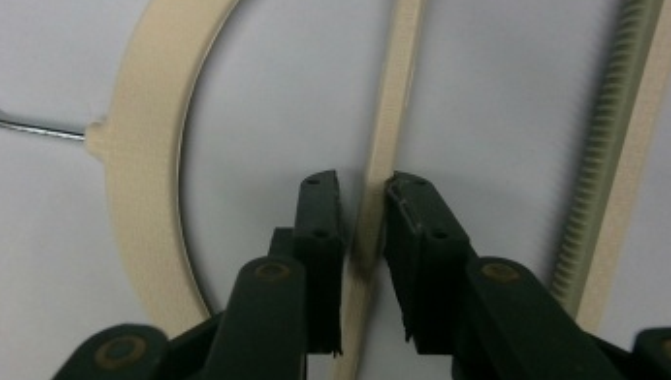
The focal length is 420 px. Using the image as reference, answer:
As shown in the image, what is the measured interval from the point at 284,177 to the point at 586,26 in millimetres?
82

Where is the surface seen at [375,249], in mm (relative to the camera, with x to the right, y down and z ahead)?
(9, 13, 97)

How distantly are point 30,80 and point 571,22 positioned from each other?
0.136 metres

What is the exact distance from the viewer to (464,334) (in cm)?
6.6

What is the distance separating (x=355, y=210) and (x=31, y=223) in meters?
0.089

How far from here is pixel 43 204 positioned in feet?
0.366

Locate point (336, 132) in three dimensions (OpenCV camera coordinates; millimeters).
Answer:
(0, -14, 106)

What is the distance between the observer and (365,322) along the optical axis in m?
0.114

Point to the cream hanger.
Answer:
(144, 130)

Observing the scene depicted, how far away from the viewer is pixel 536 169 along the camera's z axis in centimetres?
10.6

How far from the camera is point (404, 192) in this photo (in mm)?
85

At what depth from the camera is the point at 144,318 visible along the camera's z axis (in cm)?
11.6

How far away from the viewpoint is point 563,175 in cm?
10.6

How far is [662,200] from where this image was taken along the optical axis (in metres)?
0.106

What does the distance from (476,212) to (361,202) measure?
32mm
